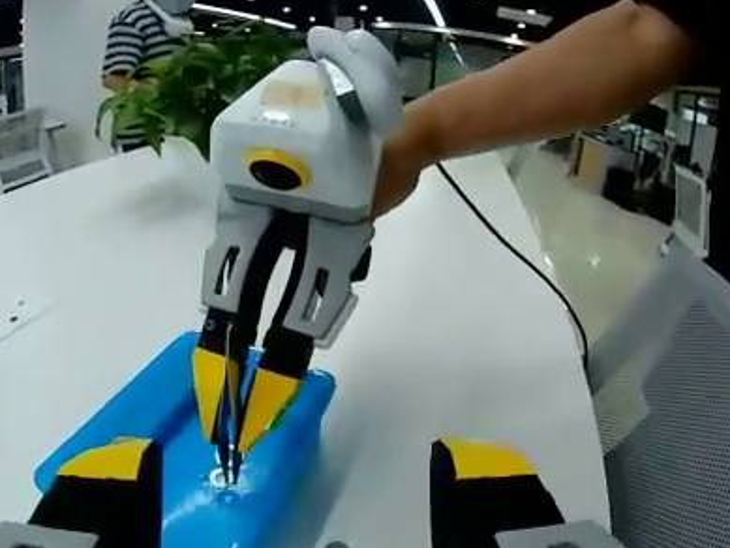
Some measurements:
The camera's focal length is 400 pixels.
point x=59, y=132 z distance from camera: 2106 mm
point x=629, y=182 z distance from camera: 4247 mm
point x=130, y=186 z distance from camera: 749 mm
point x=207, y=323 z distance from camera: 187 mm
